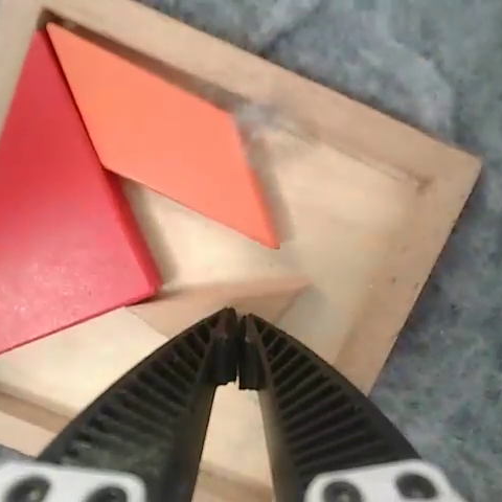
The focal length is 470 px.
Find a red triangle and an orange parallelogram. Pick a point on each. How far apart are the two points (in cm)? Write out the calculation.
Red triangle: at (35, 231), depth ≈ 12.5 cm
Orange parallelogram: at (164, 141), depth ≈ 11.9 cm
Gap across the image ≈ 4.2 cm
Depth gap = 12.5 − 11.9 = 0.6 cm
Distance = √(gap across the image² + depth gap²) = √(4.2² + 0.6²) = 4.2 cm
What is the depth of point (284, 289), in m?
0.131
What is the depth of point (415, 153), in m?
0.118
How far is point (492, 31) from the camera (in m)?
0.120
